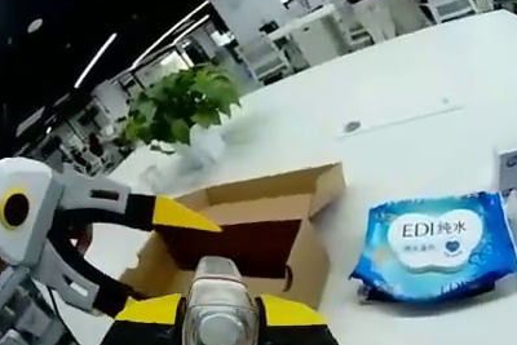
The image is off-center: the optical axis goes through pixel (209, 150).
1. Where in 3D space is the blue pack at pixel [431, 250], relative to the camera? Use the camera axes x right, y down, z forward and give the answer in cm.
(20.7, 7.9, 20.2)
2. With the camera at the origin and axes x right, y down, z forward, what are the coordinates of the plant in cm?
(-8.6, -19.5, 73.8)
